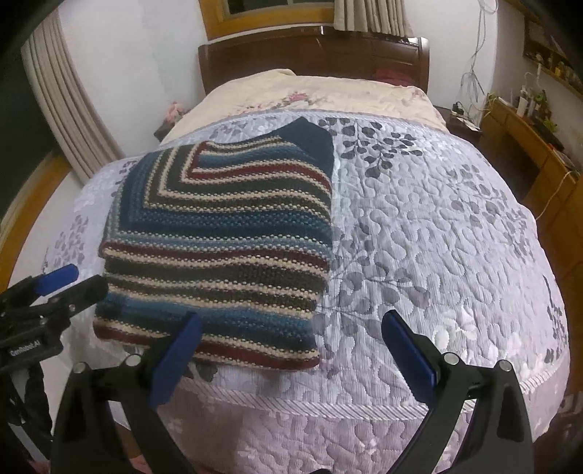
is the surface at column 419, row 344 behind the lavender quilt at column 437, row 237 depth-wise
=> no
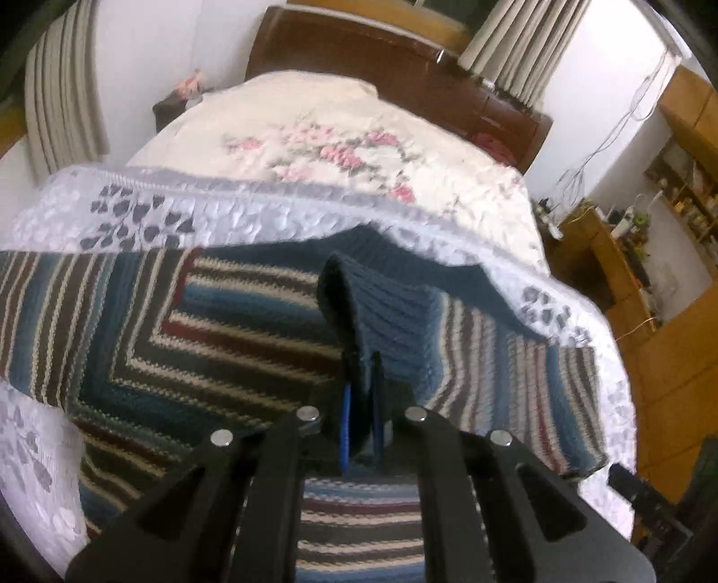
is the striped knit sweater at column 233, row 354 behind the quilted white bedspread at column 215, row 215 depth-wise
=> no
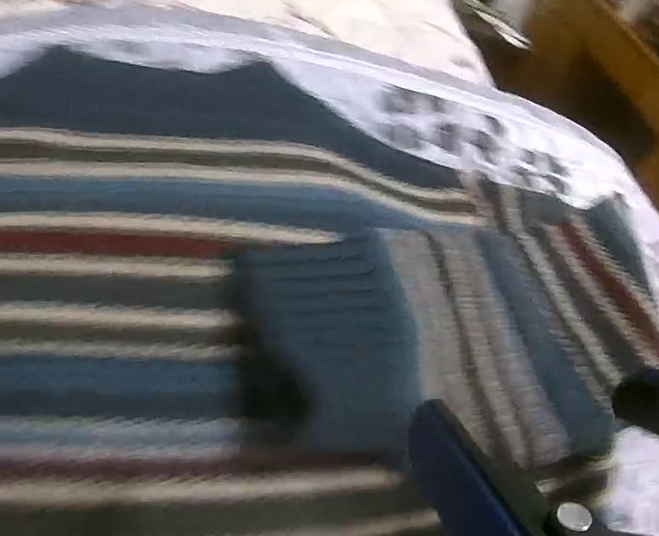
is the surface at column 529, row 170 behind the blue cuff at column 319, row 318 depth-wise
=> yes
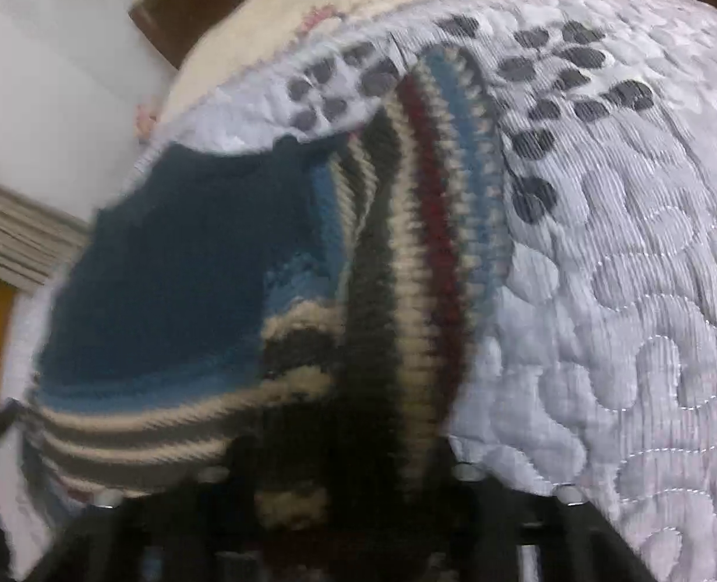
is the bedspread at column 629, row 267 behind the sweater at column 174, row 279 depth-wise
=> no
